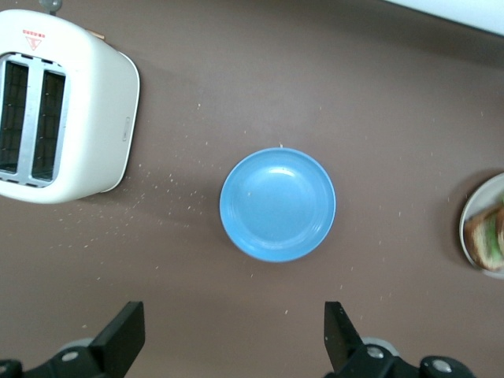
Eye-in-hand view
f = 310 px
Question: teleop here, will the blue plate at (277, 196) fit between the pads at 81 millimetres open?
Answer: No.

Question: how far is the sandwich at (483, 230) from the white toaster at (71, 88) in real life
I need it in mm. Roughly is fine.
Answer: Around 664 millimetres.

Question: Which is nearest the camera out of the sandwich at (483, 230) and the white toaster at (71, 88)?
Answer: The white toaster.

